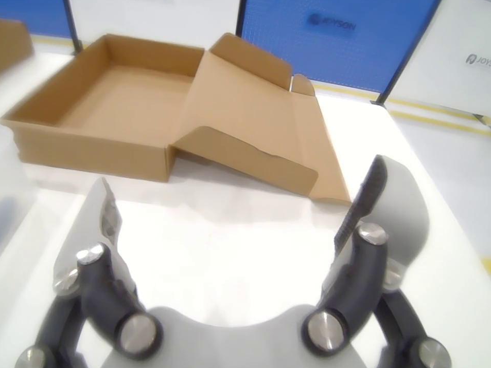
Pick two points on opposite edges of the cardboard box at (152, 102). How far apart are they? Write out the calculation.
Actual size ≈ 49.1 cm
Endpoints: (40, 89), (324, 123)
Apparent size = √((324 - 40)² + (123 - 89)²) = 286 px
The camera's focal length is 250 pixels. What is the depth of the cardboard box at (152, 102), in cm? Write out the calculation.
Distance = focal length · actual size / apparent size = 250 · 49.1 / 286 = 42.9 cm
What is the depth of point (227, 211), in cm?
32.5
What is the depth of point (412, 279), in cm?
29.3
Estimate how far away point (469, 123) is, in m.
2.546
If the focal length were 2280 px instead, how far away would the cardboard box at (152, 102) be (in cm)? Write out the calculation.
Distance = focal length · actual size / apparent size = 2280 · 49.1 / 286 = 391.4 cm
